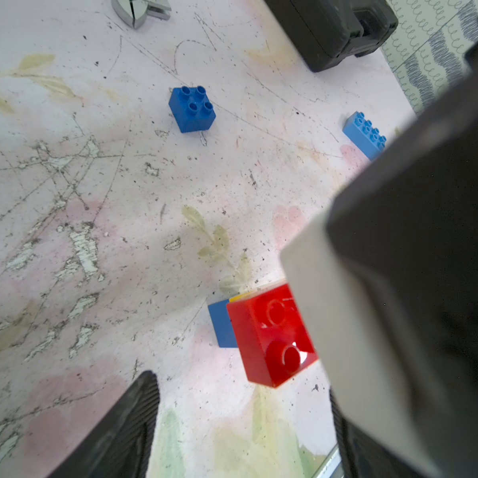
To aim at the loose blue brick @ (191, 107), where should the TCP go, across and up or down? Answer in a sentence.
In the wrist camera view, aligning the jaws with the loose blue brick @ (191, 107) takes a move of 4.8 cm to the left and 7.3 cm up.
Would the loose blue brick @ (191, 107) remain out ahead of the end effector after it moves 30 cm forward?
no
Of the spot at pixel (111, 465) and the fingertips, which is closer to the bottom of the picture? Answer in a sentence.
The spot at pixel (111, 465) is closer to the bottom edge than the fingertips.
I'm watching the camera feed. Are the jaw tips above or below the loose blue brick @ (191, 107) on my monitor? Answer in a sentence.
In the image, the jaw tips are below the loose blue brick @ (191, 107).
